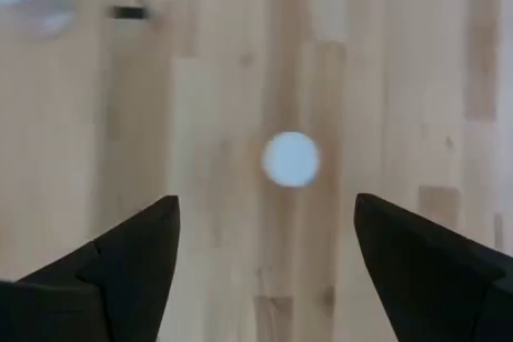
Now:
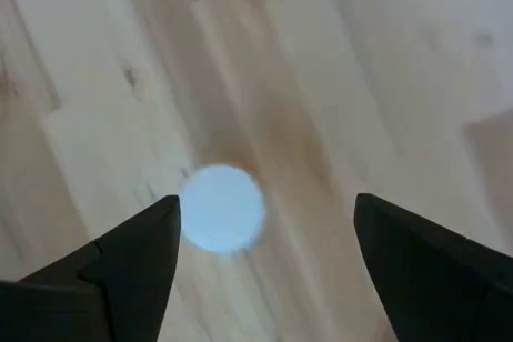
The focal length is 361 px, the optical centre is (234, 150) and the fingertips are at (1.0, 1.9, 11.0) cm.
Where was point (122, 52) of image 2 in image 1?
[249, 40]
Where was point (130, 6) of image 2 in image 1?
[268, 18]
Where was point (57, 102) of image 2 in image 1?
[190, 52]
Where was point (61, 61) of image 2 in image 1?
[206, 27]
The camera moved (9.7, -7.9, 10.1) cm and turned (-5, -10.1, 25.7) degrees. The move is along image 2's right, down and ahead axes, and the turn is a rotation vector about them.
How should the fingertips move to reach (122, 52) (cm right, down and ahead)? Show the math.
Same point in image 1: (249, 40)
Lens distortion: small
Without the rotation = (249, 40) rotated by (5, 10.1, -25.7) degrees = (254, -6)
Parallax in x = 254 - 122 = 132 px
Pixels from centre = 254 - 234 = 20 px
Depth = (focal length · move right - pixels from centre · move ahead) / parallax = (361 · 9.7 - 20 · 10.1) / 132 = (3501.7 - 202) / 132 = 3299.7 / 132 = 25.0 cm
Right of the camera = (x - centre x) · depth / focal length = (122 - 234) · 25.0 / 361 = -7.8 cm
Down from the camera = (y - centre y) · depth / focal length = (52 - 150) · 25.0 / 361 = -6.8 cm
From the fingertips = (right, down, depth) - fingertips = (-7.8, -6.8, 25.0) - (1.0, 1.9, 11.0) = (-8.8, -8.7, 14.0) cm
Between the fingers? no
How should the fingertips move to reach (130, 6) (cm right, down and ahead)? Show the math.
Same point in image 1: (268, 18)
Lens distortion: small
Without the rotation = (268, 18) rotated by (5, 10.1, -25.7) degrees = (262, -37)
Parallax in x = 262 - 130 = 132 px
Pixels from centre = 262 - 234 = 28 px
Depth = (focal length · move right - pixels from centre · move ahead) / parallax = (361 · 9.7 - 28 · 10.1) / 132 = (3501.7 - 282.8) / 132 = 3218.9 / 132 = 24.4 cm
Right of the camera = (x - centre x) · depth / focal length = (130 - 234) · 24.4 / 361 = -7.0 cm
Down from the camera = (y - centre y) · depth / focal length = (6 - 150) · 24.4 / 361 = -9.7 cm
From the fingertips = (right, down, depth) - fingertips = (-7.0, -9.7, 24.4) - (1.0, 1.9, 11.0) = (-8.0, -11.6, 13.4) cm
Between the fingers? no
